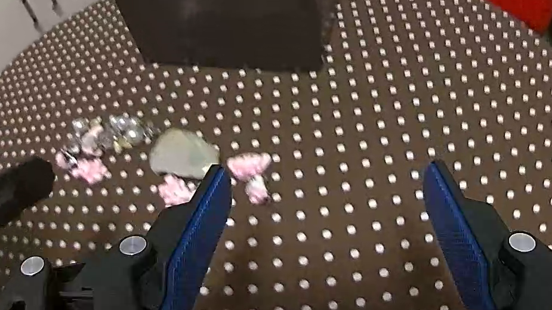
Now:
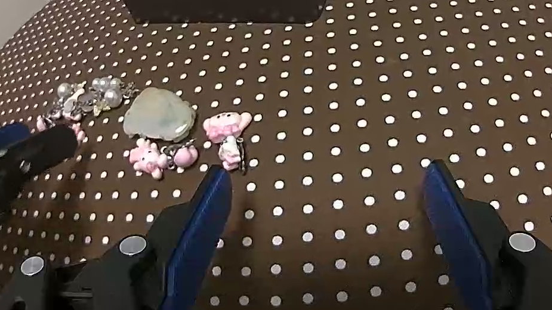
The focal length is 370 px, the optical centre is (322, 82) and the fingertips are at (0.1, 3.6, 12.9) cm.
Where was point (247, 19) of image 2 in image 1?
[256, 66]
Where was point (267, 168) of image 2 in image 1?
[288, 201]
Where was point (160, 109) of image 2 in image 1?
[186, 150]
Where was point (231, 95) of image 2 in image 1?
[249, 137]
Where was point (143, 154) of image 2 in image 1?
[174, 190]
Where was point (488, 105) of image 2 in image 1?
[467, 146]
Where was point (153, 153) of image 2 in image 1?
[183, 189]
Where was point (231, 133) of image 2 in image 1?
[257, 172]
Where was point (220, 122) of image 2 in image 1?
[244, 162]
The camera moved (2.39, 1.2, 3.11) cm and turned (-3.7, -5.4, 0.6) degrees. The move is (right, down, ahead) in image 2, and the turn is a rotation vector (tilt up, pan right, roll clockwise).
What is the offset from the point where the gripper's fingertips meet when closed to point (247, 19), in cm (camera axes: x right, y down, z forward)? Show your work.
In image 1: (256, 66)
Lens distortion: small
With the camera's turn undone = (256, 66) rotated by (3.7, 5.4, -0.6) degrees = (291, 43)
Shift in x = 291 - 247 = 44 px
Pixels from centre = 291 - 322 = -31 px
Depth = (focal length * move right - pixels from centre * move ahead) / shift = (370 * 2.39 - (-31) * 3.11) / 44 = (884.3 - (-96.41)) / 44 = 980.71 / 44 = 22.3 cm
Right of the camera = (x - centre x) * depth / focal length = (247 - 322) * 22.3 / 370 = -4.5 cm
Down from the camera = (y - centre y) * depth / focal length = (19 - 82) * 22.3 / 370 = -3.8 cm
Offset = (right, down, depth) - fingertips = (-4.5, -3.8, 22.3) - (0.1, 3.6, 12.9) = (-4.6, -7.4, 9.4) cm
If I closed now, would that point be between the fingertips? no
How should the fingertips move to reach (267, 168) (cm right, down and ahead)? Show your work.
In image 1: (288, 201)
Lens distortion: small
With the camera's turn undone = (288, 201) rotated by (3.7, 5.4, -0.6) degrees = (324, 175)
Shift in x = 324 - 267 = 57 px
Pixels from centre = 324 - 322 = 2 px
Depth = (focal length * move right - pixels from centre * move ahead) / shift = (370 * 2.39 - 2 * 3.11) / 57 = (884.3 - 6.22) / 57 = 878.08 / 57 = 15.4 cm
Right of the camera ≈ -2.4 cm
Down from the camera ≈ 3.7 cm
Offset = (right, down, depth) - fingertips = (-2.4, 3.7, 15.4) - (0.1, 3.6, 12.9) = (-2.5, 0.1, 2.5) cm
If I closed now, would that point be between the fingertips? no
